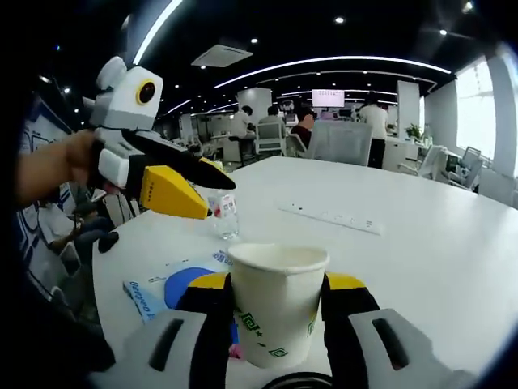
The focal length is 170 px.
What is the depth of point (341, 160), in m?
1.025
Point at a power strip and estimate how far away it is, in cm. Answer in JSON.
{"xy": [364, 224], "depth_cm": 39.9}
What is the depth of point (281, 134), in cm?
273.5
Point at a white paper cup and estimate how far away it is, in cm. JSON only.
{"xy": [278, 279], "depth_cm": 7.7}
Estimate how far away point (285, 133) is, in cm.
271.1
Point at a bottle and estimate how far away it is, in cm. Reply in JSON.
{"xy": [222, 202], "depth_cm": 35.4}
